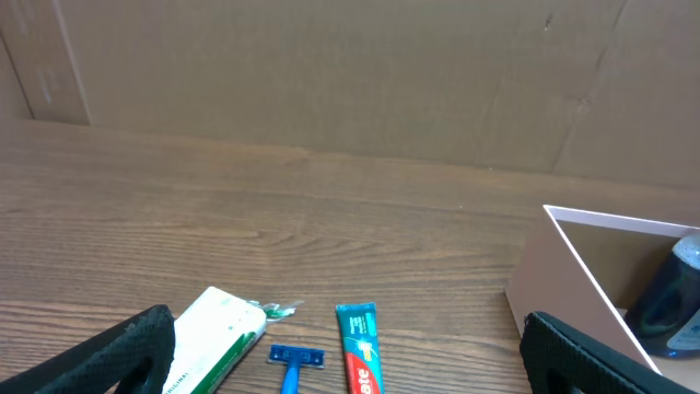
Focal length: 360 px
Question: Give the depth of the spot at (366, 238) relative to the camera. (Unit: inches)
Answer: The depth is 16.2 in.

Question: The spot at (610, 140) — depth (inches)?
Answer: Around 23.7 in.

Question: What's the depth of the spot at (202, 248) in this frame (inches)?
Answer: Close to 14.3 in.

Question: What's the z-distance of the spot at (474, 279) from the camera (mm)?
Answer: Looks like 369 mm.

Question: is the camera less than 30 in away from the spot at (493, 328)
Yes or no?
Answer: Yes

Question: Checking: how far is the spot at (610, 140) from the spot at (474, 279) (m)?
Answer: Around 0.434 m.

